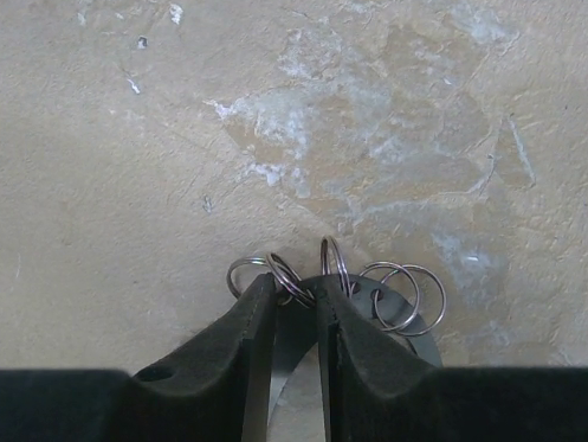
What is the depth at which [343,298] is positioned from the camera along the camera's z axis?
12.5 centimetres

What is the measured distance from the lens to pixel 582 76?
139mm

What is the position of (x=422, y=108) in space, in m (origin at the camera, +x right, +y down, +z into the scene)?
(0.040, -0.034, 0.144)

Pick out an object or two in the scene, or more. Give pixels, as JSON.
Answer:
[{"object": "keyring", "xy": [337, 283]}]

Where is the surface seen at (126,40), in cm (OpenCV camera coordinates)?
(-5.3, -5.6, 14.8)

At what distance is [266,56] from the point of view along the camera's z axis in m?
0.145

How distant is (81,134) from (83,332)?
7.0cm

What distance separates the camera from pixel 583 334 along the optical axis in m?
0.151

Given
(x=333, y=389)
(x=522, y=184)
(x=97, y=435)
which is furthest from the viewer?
(x=522, y=184)

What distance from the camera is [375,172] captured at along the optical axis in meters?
0.148

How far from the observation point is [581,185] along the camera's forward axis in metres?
0.144

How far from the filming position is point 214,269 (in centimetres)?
15.8

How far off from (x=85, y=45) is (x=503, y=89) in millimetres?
131

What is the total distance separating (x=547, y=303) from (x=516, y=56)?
0.079m

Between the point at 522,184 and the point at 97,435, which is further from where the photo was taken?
the point at 522,184

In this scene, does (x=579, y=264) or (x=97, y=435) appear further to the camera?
(x=579, y=264)

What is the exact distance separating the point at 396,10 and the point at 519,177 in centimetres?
6.3

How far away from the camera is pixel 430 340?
0.154 meters
